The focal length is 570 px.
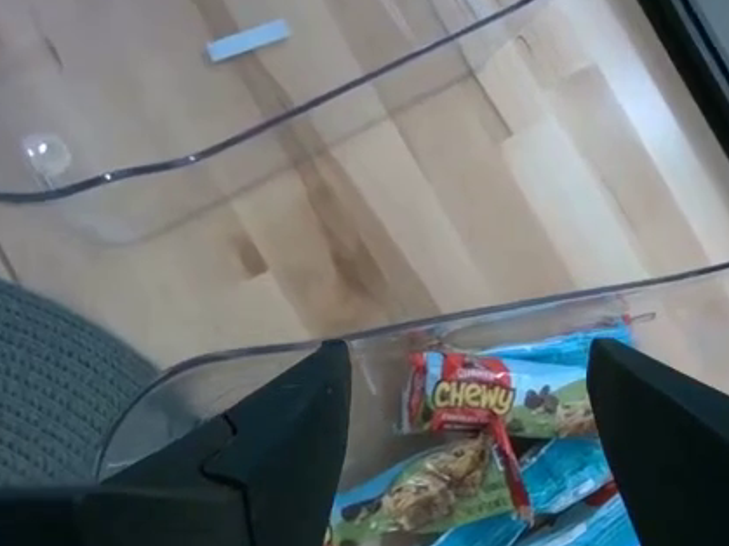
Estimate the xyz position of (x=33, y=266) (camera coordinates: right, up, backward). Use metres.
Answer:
(-0.130, 0.002, -0.239)

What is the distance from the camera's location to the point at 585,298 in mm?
285

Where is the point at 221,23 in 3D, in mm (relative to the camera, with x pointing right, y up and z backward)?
(-65, 116, -272)

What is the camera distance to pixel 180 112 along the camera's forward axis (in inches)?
10.28

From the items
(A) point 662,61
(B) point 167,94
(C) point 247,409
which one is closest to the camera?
(C) point 247,409

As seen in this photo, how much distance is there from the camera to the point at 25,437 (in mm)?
227

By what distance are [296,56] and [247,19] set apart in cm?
2.7

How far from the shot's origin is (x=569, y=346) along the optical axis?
0.252 m

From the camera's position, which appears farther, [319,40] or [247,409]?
[319,40]

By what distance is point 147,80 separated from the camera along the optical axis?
0.261m

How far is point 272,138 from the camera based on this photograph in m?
0.267

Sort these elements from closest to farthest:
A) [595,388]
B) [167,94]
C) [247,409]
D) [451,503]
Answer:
1. [247,409]
2. [595,388]
3. [451,503]
4. [167,94]

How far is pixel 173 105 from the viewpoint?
0.856 ft

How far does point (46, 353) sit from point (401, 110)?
0.187 meters

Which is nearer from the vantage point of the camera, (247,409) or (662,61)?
(247,409)

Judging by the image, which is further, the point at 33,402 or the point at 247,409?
the point at 33,402

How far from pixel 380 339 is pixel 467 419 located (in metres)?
0.058

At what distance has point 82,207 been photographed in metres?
0.247

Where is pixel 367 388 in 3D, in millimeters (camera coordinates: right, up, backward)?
(2, -52, -255)

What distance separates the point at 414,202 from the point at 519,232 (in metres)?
0.057

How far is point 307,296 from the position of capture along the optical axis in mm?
258

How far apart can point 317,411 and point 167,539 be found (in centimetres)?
3.8

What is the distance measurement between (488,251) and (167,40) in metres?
0.177
